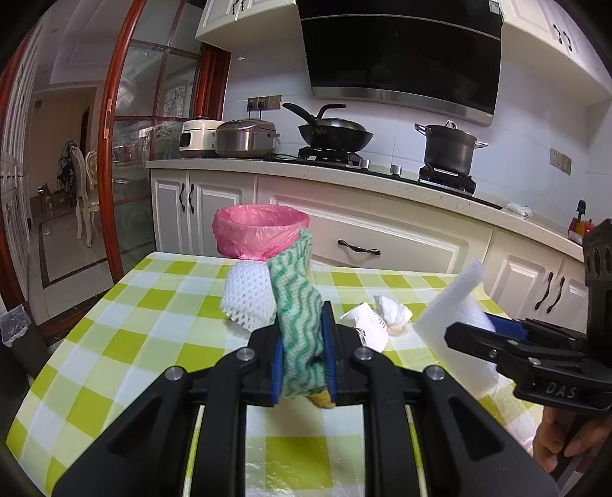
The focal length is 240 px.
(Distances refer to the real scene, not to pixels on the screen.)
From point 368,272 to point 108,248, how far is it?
1.371 m

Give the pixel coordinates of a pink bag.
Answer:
[260, 233]

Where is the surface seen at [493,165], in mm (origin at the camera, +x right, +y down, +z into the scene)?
(926, -423, 823)

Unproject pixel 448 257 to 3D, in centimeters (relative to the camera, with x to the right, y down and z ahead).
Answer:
(39.1, 1.6, 56.2)

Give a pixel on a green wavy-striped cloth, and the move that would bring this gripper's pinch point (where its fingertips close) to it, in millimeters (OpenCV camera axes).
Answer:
[296,306], offset (-3, -12, -34)

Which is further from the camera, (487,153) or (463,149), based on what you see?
(487,153)

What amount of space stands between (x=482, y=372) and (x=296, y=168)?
2.119 feet

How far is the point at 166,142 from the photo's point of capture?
1.232 m

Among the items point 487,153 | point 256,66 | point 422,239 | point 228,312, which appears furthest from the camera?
point 256,66

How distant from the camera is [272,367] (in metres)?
0.074

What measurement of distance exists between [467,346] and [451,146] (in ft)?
2.504

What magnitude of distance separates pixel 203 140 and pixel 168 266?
0.964 meters

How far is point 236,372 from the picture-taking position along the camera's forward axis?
6.9cm

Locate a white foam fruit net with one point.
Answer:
[249, 298]

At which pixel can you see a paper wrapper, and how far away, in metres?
(367, 324), 0.273 metres

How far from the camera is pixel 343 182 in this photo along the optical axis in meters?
0.606

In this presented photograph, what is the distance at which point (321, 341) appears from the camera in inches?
3.80

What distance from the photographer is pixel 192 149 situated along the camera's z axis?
1.092 m

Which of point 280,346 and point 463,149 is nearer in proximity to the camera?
point 280,346

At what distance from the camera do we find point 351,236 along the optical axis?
26.55 inches

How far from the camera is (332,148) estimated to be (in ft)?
2.725

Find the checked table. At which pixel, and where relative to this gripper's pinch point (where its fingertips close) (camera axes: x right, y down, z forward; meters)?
(126, 324), offset (-0.261, 0.072, 0.130)
